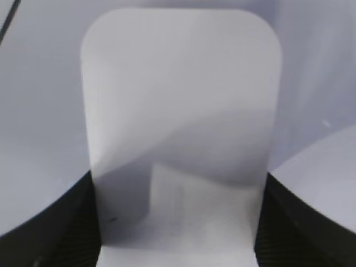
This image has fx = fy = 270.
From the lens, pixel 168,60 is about 85mm away.
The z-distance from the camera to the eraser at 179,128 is 91mm.
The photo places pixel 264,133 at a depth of 92mm.
